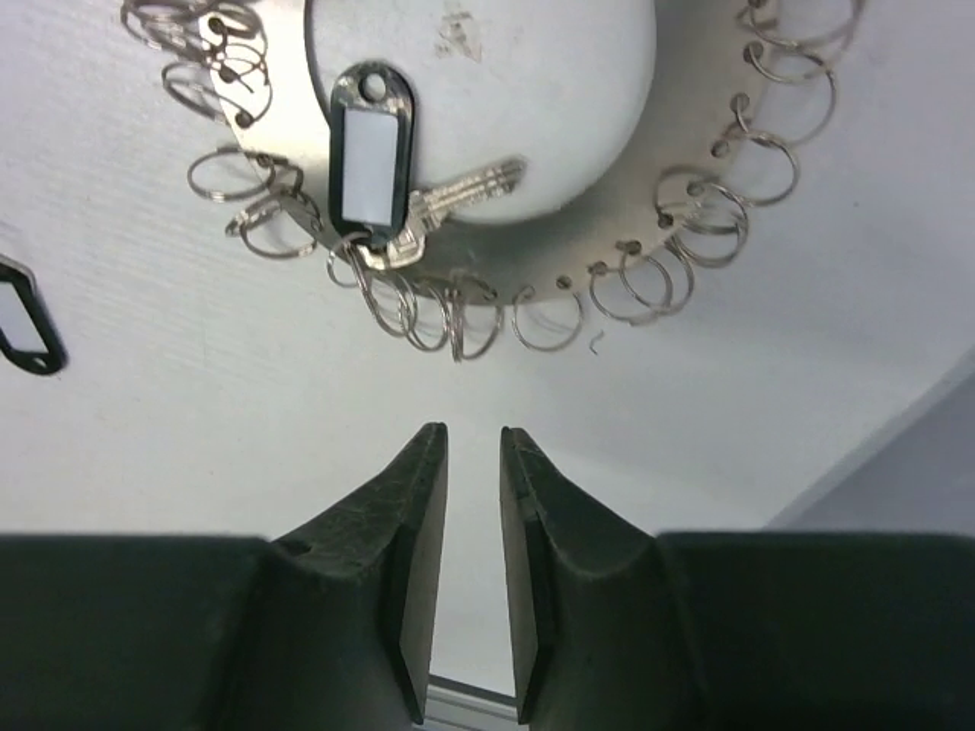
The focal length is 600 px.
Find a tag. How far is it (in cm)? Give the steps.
Pixel: (370, 95)
Edges: (370, 248), (373, 63)
Apparent span = sqrt((373 - 370)**2 + (248 - 63)**2) = 185 px
Physical span ~ 4.9 cm
Distance from the camera = focal length * physical span / apparent span = 600 * 4.9 / 185 = 15.9 cm
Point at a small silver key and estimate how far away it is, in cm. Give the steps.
Pixel: (495, 181)
Edges: (366, 262), (510, 157)
Apparent span = sqrt((510 - 366)**2 + (262 - 157)**2) = 178 px
Physical span ~ 5.1 cm
Distance from the camera = focal length * physical span / apparent span = 600 * 5.1 / 178 = 17.2 cm
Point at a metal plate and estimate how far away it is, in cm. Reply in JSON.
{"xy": [550, 252], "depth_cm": 17.5}
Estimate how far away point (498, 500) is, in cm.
24.9
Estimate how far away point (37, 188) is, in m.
0.179
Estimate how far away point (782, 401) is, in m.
0.203
